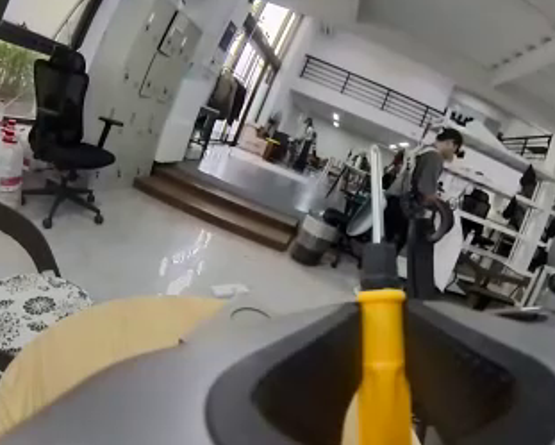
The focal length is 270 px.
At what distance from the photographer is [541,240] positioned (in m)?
2.41

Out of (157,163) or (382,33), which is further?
(157,163)

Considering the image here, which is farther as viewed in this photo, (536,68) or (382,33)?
(382,33)

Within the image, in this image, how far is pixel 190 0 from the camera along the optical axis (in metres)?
2.68

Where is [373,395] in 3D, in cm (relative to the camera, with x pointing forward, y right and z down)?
(10.2, 3.5, 7.5)

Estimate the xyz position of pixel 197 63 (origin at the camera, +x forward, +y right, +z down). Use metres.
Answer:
(3.527, -1.254, -2.154)

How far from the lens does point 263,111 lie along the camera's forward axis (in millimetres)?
5394

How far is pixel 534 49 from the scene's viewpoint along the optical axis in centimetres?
144.4

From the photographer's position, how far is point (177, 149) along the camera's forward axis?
3494mm

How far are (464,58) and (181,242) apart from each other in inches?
145.00

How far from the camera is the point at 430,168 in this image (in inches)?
54.50

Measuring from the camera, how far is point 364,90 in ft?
14.15

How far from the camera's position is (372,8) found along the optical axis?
2.35 m

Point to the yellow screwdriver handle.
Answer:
(382, 408)

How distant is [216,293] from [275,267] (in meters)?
0.74

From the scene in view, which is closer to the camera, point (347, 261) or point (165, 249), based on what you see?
point (165, 249)

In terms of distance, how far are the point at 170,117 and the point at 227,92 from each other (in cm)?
168.7

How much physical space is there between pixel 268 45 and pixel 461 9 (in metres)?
3.97
